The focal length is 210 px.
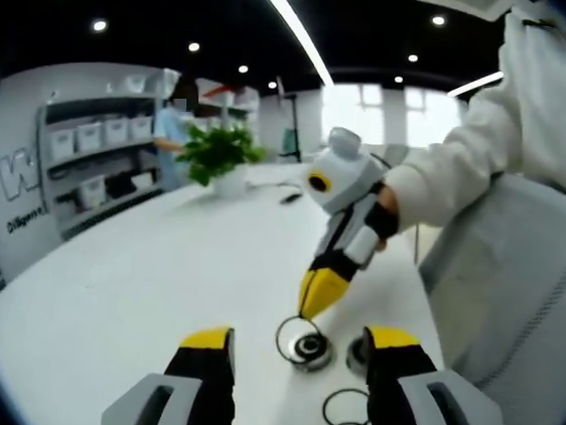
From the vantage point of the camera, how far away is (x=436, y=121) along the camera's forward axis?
3.82 meters

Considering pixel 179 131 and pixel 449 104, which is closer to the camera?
pixel 179 131

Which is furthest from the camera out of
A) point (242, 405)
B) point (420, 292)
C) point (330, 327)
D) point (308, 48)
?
point (308, 48)

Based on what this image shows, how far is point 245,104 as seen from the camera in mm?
4033

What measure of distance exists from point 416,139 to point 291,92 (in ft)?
10.76

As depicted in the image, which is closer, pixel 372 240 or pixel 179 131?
pixel 372 240

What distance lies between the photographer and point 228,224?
561mm

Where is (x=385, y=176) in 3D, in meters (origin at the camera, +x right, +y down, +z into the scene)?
(0.119, -0.044, 0.229)

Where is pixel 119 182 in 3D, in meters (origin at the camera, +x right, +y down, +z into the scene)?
(-1.936, -0.390, 1.979)

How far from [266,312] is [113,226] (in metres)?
0.80

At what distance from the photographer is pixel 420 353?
61 millimetres

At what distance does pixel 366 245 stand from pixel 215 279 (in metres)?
0.24

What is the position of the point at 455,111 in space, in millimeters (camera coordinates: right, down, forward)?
(4135, -2611, 3533)

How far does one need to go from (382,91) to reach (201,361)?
5.60m

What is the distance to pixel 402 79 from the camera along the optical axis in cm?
377.5

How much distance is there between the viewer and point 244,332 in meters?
0.21

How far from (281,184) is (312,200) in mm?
306

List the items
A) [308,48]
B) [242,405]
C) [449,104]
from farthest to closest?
[449,104], [308,48], [242,405]

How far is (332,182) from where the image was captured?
215 millimetres

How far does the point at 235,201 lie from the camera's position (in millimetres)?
780

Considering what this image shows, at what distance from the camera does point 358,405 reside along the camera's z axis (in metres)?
0.12

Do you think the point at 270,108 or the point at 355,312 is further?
the point at 270,108

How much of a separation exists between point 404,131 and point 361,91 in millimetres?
1407
